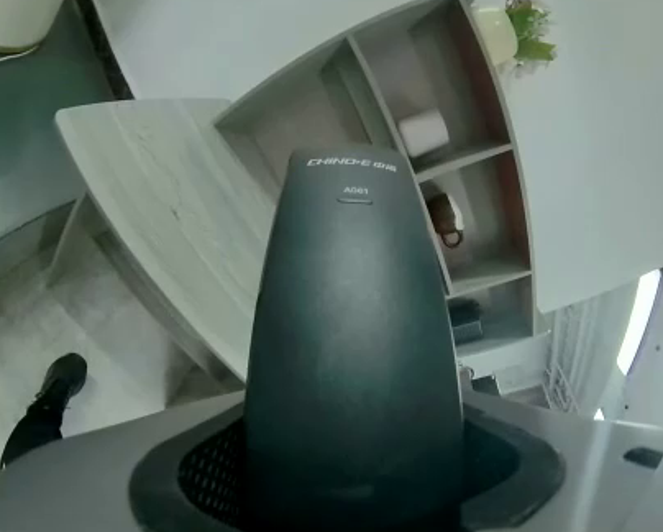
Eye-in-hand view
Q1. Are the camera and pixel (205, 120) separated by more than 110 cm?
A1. no

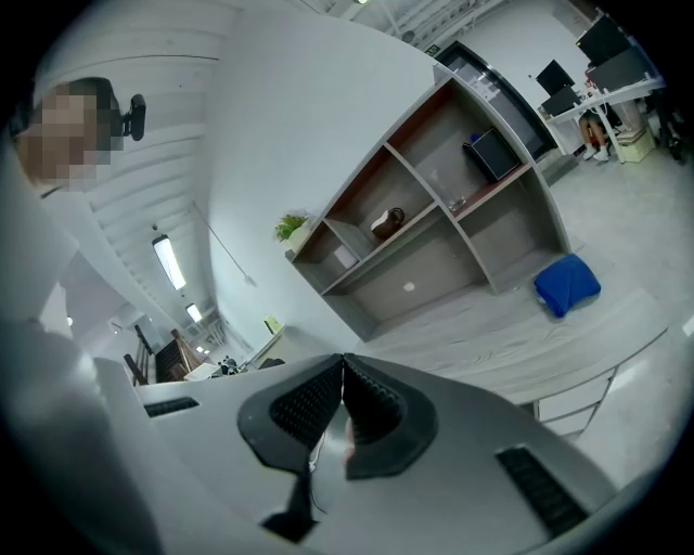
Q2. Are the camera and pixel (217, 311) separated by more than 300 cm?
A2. yes

